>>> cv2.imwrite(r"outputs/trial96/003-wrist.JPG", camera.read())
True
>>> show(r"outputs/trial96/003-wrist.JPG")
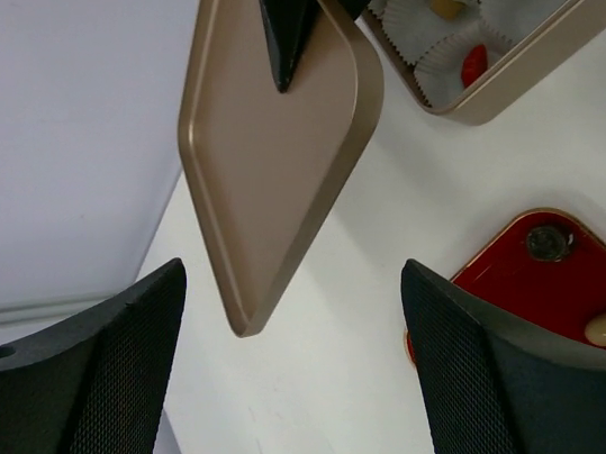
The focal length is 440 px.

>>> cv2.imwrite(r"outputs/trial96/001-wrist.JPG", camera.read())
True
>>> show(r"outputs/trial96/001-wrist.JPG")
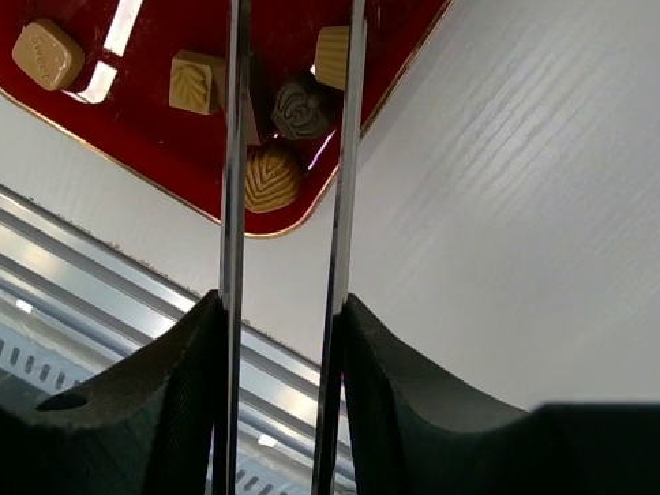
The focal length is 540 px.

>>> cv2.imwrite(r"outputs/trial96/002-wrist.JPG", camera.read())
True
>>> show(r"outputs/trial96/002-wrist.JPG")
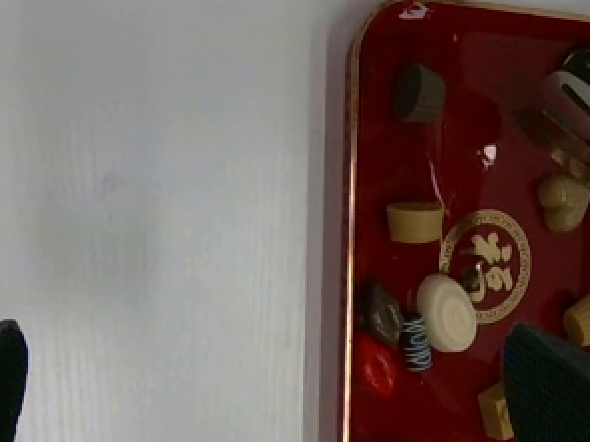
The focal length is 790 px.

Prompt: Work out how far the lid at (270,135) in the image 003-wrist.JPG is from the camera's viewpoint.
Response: about 220 mm

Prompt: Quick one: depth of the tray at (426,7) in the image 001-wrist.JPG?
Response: about 199 mm

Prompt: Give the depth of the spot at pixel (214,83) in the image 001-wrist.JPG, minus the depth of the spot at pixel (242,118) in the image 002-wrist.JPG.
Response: -113 mm

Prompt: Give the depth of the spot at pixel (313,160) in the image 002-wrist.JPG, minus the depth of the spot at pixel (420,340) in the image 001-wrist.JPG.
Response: 57 mm

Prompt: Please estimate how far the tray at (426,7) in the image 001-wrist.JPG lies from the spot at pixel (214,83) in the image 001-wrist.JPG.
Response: about 87 mm

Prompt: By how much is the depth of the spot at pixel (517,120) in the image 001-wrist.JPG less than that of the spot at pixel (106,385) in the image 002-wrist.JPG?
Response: 84 mm

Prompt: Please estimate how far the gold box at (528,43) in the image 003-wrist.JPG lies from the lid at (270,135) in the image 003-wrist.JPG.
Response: about 163 mm

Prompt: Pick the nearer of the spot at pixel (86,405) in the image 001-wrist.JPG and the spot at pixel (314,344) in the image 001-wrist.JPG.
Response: the spot at pixel (86,405) in the image 001-wrist.JPG

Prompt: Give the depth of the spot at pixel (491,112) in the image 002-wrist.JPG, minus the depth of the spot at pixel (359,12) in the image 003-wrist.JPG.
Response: 205 mm

